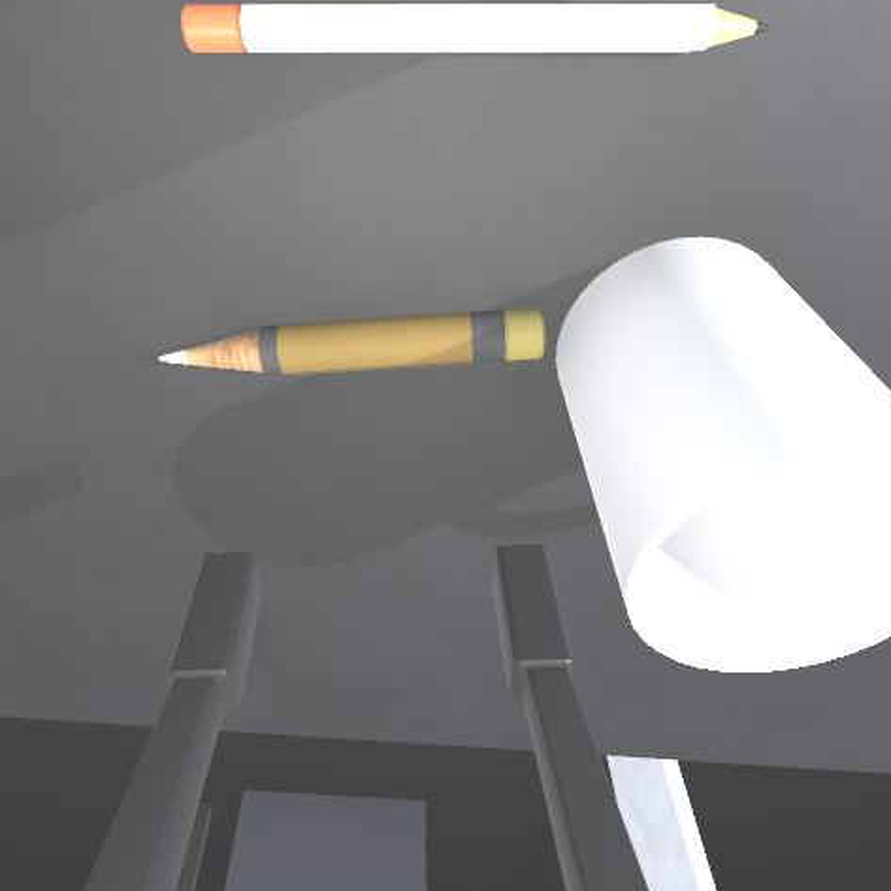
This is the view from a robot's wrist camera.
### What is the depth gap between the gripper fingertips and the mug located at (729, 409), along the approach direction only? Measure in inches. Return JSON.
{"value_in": 0.8}

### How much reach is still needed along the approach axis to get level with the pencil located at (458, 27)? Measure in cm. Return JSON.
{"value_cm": 9.4}

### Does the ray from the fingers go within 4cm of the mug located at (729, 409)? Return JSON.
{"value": false}

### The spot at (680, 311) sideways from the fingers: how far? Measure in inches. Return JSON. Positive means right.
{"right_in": 3.1}

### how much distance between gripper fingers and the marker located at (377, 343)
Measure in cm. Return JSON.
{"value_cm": 9.0}

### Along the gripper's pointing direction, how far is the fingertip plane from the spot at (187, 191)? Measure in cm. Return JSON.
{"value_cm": 10.6}

